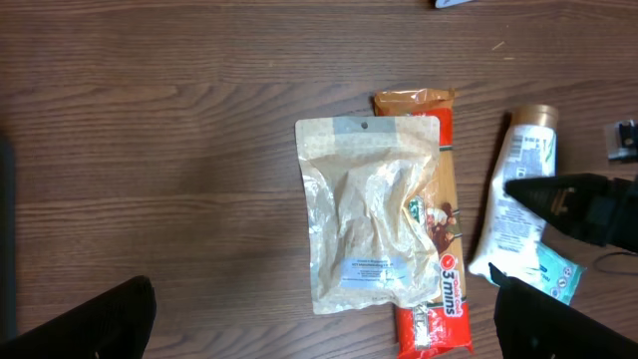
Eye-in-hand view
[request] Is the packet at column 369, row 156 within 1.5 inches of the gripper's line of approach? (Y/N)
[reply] N
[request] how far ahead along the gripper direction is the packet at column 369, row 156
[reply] 10.2 inches
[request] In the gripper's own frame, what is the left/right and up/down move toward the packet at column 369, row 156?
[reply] 2.1 inches to the right; 2.3 inches down
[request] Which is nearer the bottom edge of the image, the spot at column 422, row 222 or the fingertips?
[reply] the fingertips
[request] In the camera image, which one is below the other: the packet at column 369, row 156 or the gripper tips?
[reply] the gripper tips
